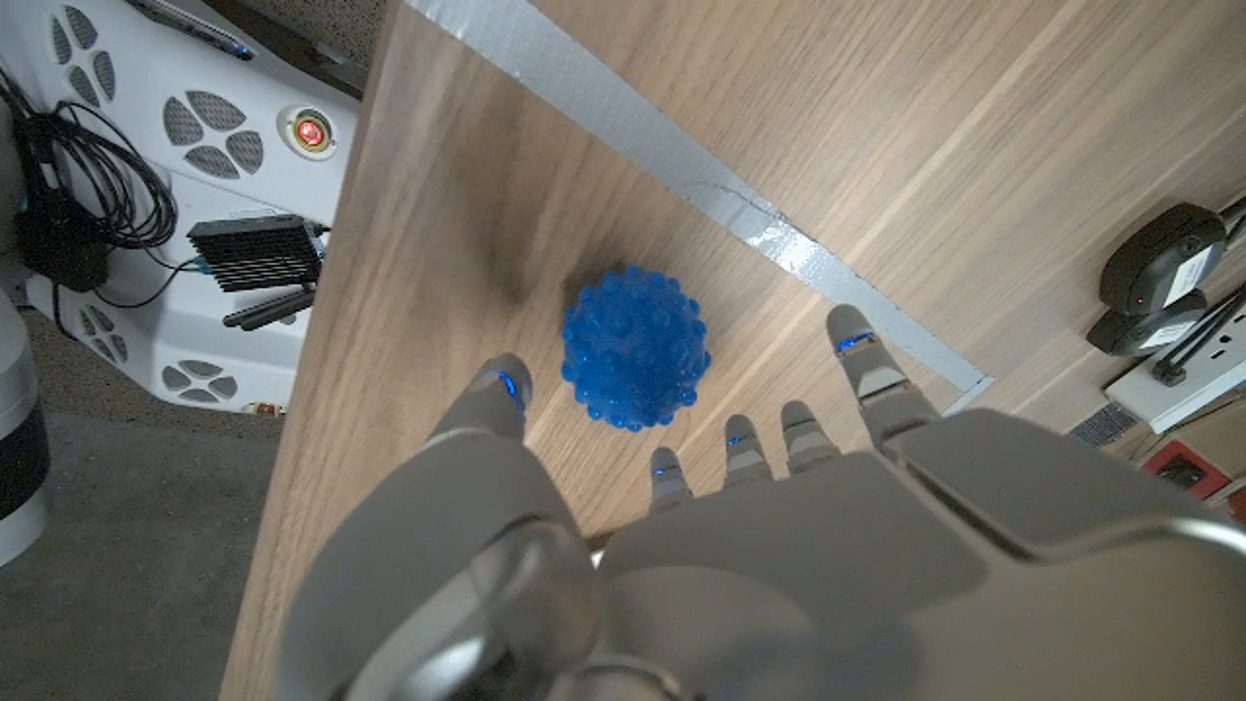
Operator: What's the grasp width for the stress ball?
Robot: approximately 56mm
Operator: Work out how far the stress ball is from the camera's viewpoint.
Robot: approximately 157mm
